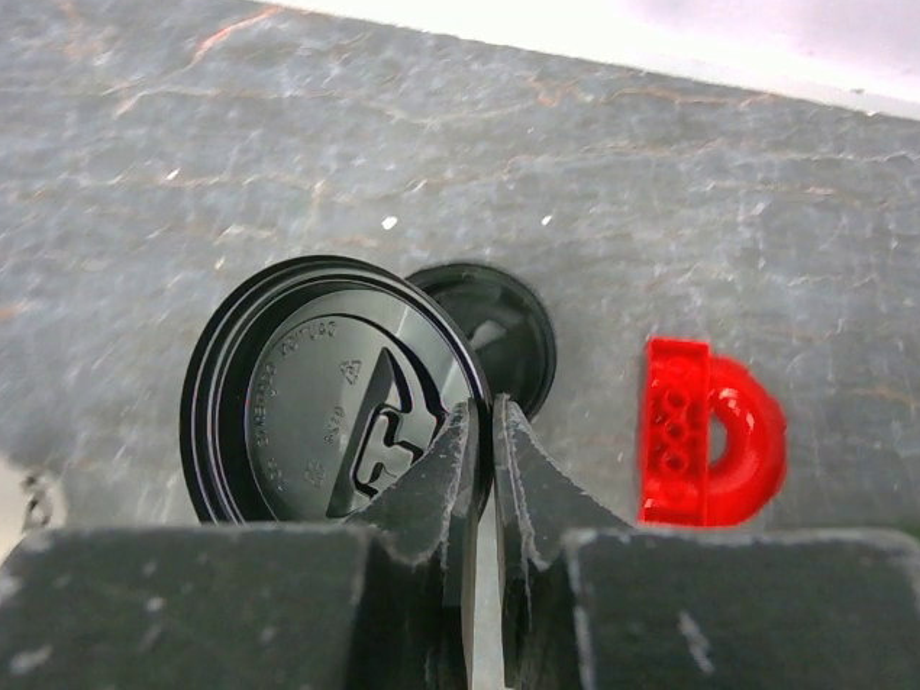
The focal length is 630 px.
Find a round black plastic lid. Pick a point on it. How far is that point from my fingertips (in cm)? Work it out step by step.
Where the fingertips would meet: at (487, 414), depth ≈ 15.0 cm
Round black plastic lid: at (499, 313), depth ≈ 31.7 cm
Forward = object depth - fingertip depth = 31.7 - 15.0 = 16.7 cm
Right of the fingertips ≈ 0.4 cm
Down from the fingertips ≈ -3.2 cm
Distance = √(forward² + right² + down²) = √(16.7² + 0.4² + (-3.2)²) = 17.0 cm
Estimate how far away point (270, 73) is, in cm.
43.9
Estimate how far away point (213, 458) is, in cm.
17.3
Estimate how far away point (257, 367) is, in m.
0.18
